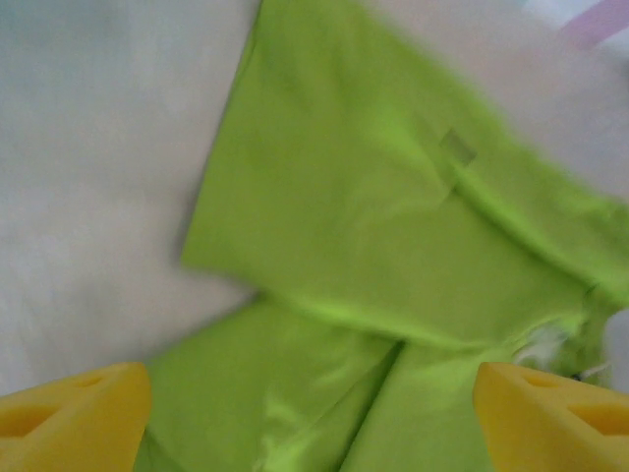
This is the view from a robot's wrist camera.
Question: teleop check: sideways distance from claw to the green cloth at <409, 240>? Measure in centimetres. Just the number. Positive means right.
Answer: 8.1

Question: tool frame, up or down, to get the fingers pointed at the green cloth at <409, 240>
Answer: down

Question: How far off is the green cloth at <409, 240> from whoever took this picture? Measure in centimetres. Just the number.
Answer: 31.4

